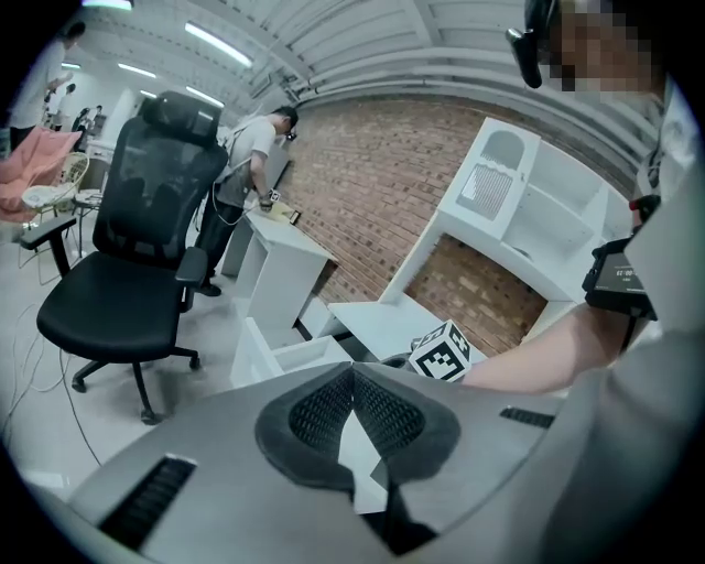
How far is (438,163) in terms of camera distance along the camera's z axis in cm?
94.5

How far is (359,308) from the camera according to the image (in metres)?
0.588

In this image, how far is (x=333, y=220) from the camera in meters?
1.402

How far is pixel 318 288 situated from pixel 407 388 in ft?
4.544

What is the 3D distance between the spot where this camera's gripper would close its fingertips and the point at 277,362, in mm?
198

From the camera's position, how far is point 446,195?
636 mm

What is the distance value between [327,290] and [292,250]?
0.509 m

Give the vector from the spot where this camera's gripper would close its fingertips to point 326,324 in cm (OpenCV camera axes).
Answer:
(-8.8, 8.9, 41.5)

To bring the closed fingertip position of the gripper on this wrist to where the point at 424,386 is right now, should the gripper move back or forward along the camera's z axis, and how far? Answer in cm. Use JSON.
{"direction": "back", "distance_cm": 3.5}

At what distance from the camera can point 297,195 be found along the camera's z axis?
5.654 ft

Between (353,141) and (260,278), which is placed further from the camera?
(353,141)

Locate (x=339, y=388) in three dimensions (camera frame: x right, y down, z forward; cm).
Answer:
(-0.7, 6.4, 8.9)

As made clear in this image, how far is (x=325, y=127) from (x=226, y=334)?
2440 mm

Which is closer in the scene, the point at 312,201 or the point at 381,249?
the point at 381,249

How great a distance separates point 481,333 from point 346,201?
1.368 meters

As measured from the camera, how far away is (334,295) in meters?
1.330

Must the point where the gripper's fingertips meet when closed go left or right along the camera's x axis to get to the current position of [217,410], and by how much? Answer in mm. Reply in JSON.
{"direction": "left", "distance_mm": 62}

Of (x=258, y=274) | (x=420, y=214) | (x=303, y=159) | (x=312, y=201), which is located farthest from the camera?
(x=303, y=159)

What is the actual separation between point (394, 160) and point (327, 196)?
0.680 m

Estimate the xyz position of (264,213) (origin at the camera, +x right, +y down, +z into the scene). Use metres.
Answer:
(-0.738, -0.577, 1.274)

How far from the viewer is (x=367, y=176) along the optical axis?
1.252 meters

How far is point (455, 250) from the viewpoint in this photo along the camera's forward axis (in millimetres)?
878

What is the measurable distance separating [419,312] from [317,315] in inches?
32.77

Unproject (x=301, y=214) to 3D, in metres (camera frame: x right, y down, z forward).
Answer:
(-0.529, -0.702, 1.652)

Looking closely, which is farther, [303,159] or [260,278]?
[303,159]

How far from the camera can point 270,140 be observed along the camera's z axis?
0.799 m

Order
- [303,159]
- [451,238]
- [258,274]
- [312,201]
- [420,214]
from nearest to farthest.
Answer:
[451,238] < [420,214] < [258,274] < [312,201] < [303,159]
